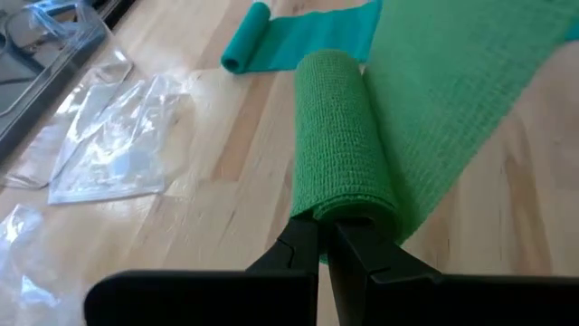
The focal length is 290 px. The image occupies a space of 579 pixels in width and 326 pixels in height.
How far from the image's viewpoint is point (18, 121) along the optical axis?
45.4 cm

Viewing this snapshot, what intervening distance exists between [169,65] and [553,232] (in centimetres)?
45.8

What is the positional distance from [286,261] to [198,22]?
49.9 cm

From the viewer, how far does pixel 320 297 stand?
19.8cm

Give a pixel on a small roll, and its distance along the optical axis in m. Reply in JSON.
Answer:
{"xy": [245, 45], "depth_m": 0.353}

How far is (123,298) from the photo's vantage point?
0.115 feet

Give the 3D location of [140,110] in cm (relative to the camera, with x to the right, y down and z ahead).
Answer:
(-19.8, -7.1, 38.3)

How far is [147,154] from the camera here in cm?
33.2

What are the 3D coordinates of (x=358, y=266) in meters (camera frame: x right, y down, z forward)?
(0.015, 0.022, 0.064)

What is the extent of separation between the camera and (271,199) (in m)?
0.250

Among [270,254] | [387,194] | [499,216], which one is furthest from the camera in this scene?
[499,216]

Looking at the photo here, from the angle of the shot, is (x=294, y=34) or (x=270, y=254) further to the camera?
(x=294, y=34)

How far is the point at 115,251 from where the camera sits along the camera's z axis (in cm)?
27.3

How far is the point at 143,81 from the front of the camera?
0.423 metres

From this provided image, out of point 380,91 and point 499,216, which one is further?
point 499,216

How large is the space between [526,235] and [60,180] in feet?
1.532

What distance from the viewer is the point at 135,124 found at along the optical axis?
372 millimetres

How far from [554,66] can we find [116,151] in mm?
445
